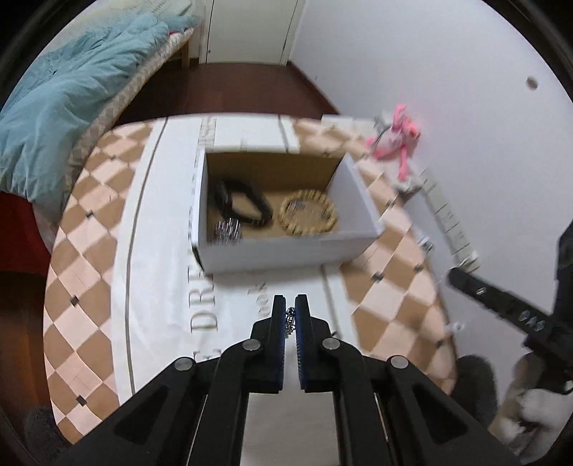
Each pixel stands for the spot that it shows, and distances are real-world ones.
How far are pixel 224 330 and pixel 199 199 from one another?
12.7 cm

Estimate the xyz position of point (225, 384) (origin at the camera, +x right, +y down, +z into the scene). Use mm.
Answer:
(-19, 42, 54)

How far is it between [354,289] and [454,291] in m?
0.715

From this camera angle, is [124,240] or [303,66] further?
[303,66]

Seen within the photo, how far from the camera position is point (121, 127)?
30.0cm

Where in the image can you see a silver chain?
(289, 321)

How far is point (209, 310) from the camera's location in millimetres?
204

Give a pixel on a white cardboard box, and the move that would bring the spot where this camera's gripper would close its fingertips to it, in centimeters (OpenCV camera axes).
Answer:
(286,247), offset (-0.1, -3.2, 6.3)

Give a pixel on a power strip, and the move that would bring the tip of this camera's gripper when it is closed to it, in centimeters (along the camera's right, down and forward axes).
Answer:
(447, 218), offset (61.2, -13.3, 54.7)

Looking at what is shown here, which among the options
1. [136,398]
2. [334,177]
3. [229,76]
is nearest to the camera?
[136,398]

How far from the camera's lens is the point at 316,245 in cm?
20.3

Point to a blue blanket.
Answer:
(68, 93)

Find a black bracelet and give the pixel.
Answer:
(244, 204)

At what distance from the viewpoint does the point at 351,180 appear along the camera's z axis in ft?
0.827

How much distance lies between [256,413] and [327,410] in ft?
0.242

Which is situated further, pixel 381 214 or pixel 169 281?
pixel 381 214

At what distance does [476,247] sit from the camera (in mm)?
562

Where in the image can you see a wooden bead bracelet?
[308, 212]

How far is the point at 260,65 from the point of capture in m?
1.726

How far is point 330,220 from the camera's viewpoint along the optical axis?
0.936ft

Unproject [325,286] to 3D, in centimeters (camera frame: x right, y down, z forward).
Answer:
(4.3, 4.9, 24.7)

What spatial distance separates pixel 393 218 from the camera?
32.9 centimetres

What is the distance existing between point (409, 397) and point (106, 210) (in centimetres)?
34.7
